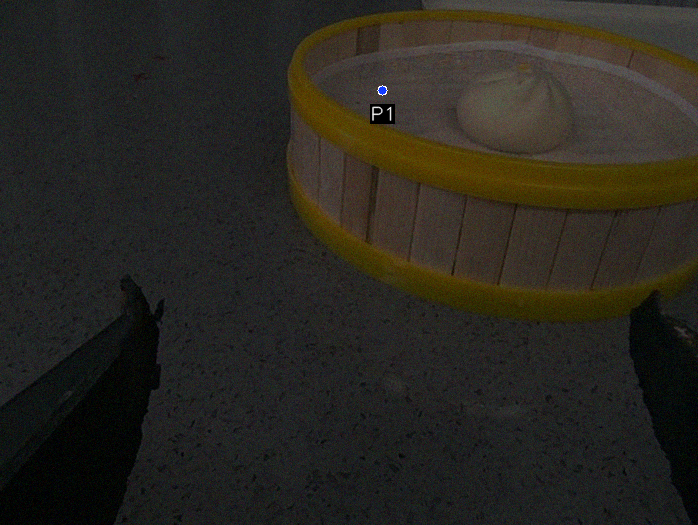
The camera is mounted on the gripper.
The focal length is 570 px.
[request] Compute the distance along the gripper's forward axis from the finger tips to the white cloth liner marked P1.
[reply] Still 10.1 inches.
